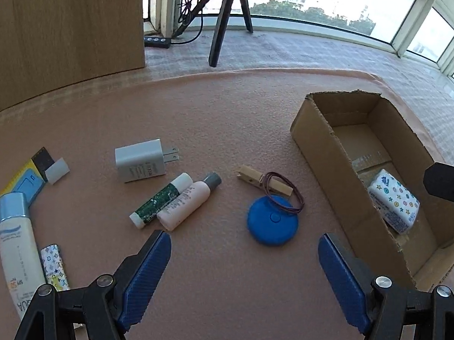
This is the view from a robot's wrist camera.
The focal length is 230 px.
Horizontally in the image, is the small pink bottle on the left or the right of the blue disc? left
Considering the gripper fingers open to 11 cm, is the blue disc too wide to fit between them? No.
